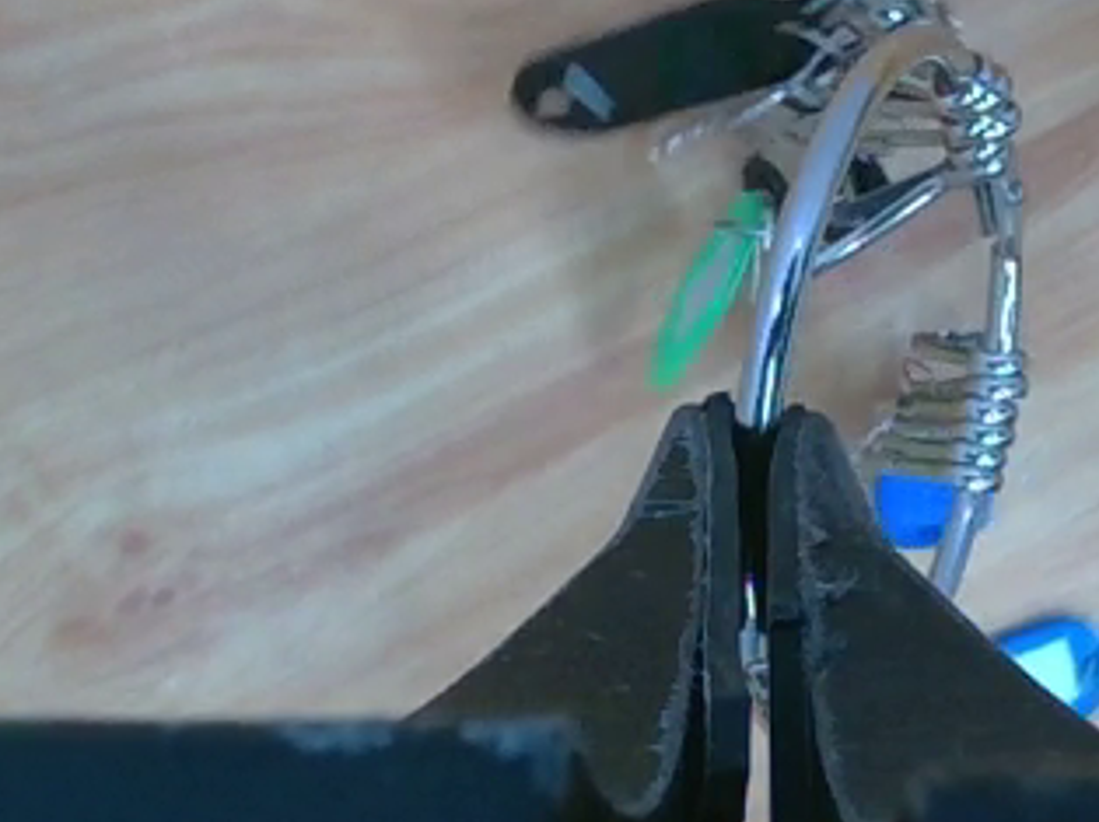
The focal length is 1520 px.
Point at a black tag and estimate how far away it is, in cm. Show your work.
Pixel: (663, 61)
Edge pixels: (517, 107), (806, 23)
Apparent size = sqrt((806 - 517)^2 + (107 - 23)^2) = 301 px
Physical size: about 5.5 cm
Distance from the camera = focal length * physical size / apparent size = 1520 * 5.5 / 301 = 27.8 cm
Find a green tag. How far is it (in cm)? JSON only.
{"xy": [705, 285], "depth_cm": 28.3}
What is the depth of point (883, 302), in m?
0.29
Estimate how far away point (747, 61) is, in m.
0.28
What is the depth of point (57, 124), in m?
0.27
